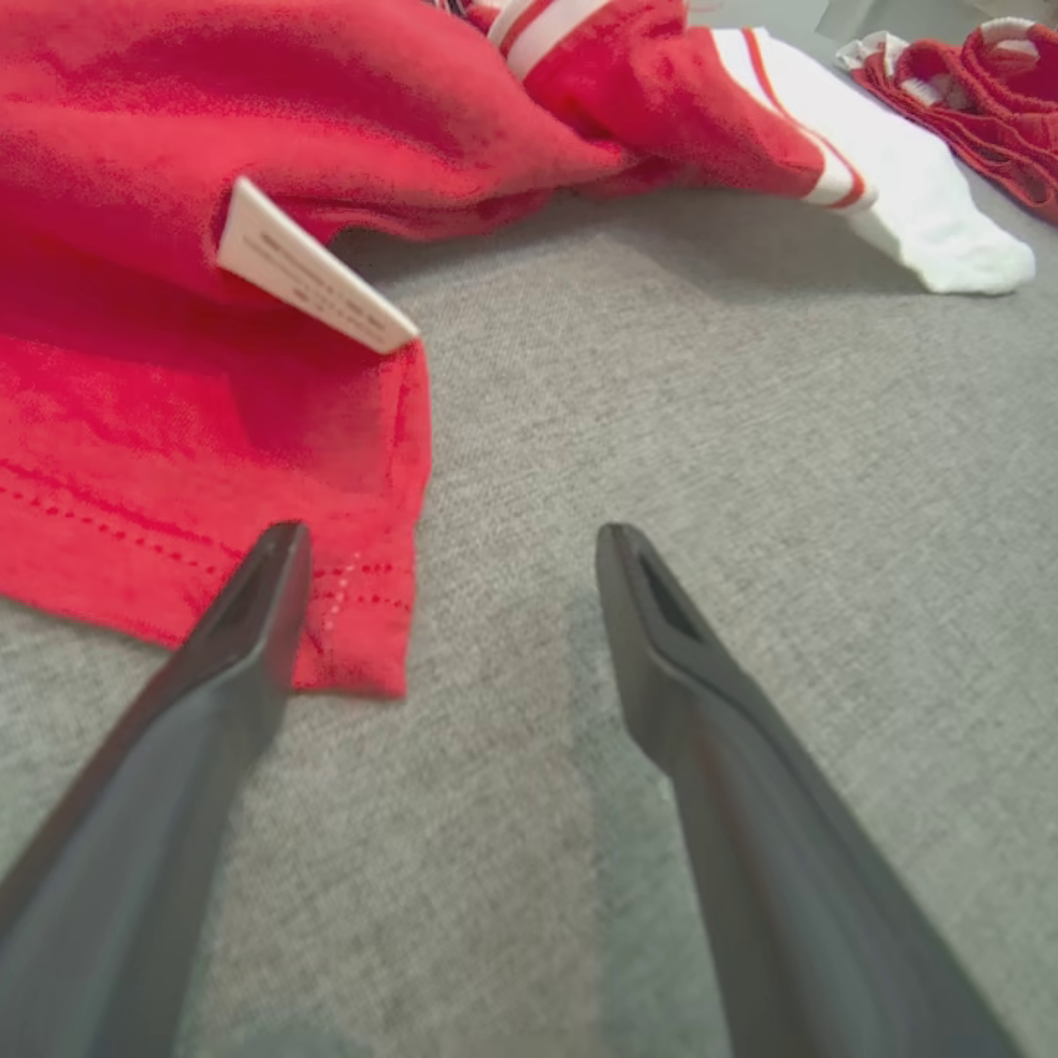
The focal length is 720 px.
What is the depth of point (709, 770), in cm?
7.0
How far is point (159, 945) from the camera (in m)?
0.062
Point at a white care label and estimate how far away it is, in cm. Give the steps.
Position in the image: (272, 252)
Edges: (227, 216), (386, 353)
Span in pixels = sqrt((386 - 227)**2 + (353 - 216)**2) = 210 px
True span ~ 2.9 cm
Distance = focal length * true span / span in pixels = 720 * 2.9 / 210 = 9.9 cm
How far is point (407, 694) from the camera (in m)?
0.095
